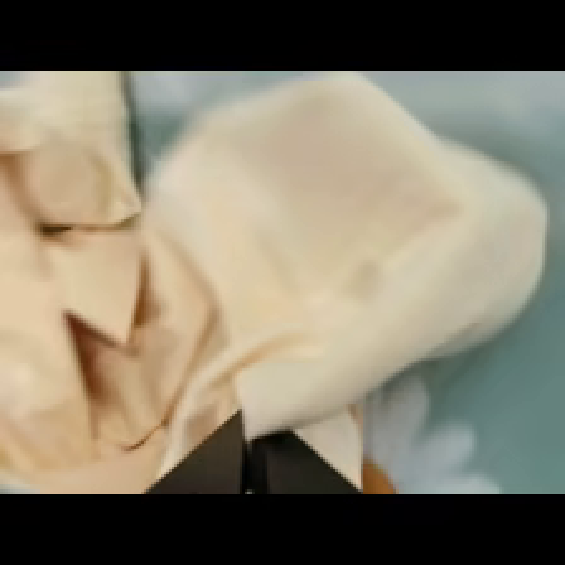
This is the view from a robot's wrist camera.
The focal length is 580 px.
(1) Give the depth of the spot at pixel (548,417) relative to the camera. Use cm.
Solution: About 19.8 cm.
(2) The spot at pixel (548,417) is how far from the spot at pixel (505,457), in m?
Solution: Approximately 0.023 m.
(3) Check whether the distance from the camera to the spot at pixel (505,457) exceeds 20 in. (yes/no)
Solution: No.
